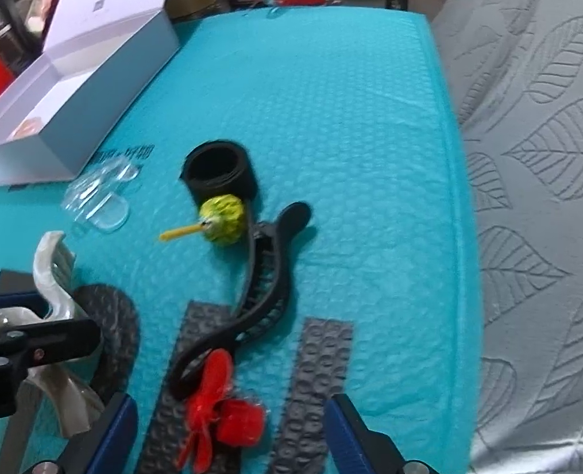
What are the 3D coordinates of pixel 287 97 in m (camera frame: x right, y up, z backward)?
(0.000, 0.111, -0.265)

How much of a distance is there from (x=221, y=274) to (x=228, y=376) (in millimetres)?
60

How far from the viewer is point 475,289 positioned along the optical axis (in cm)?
15.3

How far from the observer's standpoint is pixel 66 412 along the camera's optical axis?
115mm

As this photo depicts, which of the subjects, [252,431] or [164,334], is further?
[164,334]

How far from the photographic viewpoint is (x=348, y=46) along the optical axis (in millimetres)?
297

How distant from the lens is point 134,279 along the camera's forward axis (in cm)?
19.0

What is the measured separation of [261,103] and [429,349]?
213mm

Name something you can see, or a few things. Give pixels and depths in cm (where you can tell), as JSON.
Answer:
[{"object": "green lollipop", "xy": [221, 219], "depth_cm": 17.4}, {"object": "black band roll", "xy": [221, 171]}, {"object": "red propeller toy", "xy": [221, 419], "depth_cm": 12.7}, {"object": "black hair clip", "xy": [255, 286], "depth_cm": 17.0}]

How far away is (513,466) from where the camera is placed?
187mm

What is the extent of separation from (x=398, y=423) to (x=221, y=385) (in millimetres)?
77

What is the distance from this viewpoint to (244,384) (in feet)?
0.485

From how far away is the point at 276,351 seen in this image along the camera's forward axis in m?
0.155

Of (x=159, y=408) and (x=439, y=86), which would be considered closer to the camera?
(x=159, y=408)

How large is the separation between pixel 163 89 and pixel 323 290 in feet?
0.872

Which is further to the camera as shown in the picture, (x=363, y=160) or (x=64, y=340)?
(x=363, y=160)

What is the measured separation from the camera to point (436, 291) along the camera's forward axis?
0.158 meters

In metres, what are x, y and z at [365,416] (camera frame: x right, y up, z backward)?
(0.033, -0.072, -0.132)
